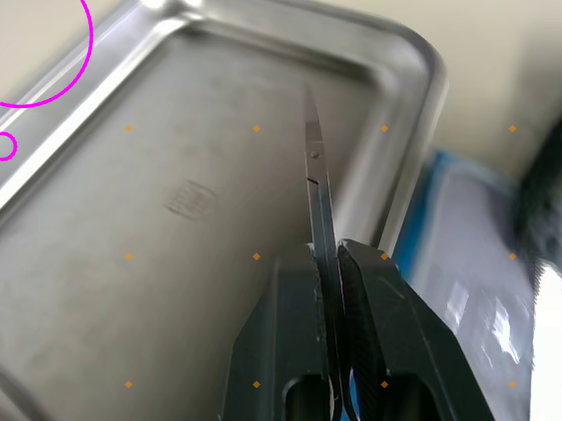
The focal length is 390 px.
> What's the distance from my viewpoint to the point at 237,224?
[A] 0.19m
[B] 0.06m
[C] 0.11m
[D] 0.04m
[A] 0.19m
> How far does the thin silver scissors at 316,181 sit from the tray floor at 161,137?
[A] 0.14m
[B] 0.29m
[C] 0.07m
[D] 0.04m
[A] 0.14m
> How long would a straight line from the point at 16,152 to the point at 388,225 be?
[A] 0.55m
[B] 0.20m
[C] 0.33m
[B] 0.20m
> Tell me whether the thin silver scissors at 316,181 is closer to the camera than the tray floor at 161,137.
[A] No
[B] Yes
[B] Yes
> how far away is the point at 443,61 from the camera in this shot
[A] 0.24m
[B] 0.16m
[A] 0.24m
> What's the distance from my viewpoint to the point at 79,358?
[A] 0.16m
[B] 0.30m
[A] 0.16m
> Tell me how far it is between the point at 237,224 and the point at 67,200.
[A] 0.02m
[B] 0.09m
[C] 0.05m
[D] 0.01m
[B] 0.09m
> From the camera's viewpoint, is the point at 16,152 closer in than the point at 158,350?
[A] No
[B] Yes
[A] No
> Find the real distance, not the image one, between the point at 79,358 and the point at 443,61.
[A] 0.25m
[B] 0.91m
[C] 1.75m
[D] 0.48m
[A] 0.25m
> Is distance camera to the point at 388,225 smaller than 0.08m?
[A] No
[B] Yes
[A] No
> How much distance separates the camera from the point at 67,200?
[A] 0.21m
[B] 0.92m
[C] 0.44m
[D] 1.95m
[A] 0.21m
